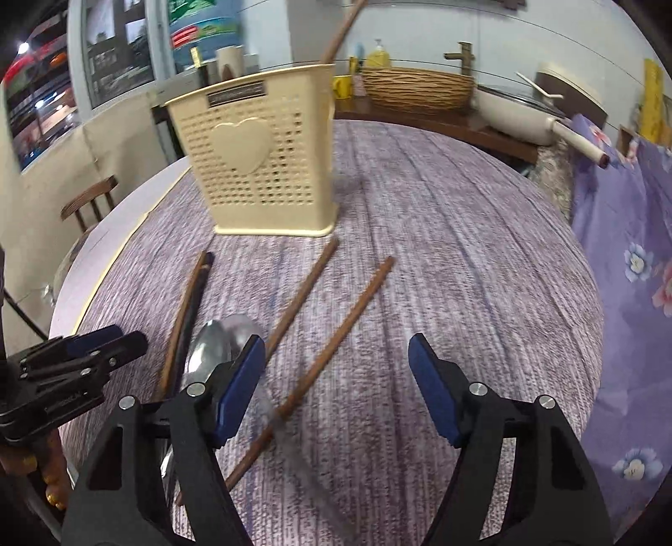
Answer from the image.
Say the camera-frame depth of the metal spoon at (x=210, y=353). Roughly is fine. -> 14 centimeters from the camera.
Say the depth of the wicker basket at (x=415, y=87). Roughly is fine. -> 55 centimeters from the camera.
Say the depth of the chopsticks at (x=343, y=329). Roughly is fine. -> 17 centimeters from the camera.
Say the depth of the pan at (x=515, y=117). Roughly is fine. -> 44 centimeters from the camera.
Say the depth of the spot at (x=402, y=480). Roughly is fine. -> 10 centimeters from the camera.
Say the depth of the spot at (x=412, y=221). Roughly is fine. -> 25 centimeters from the camera.
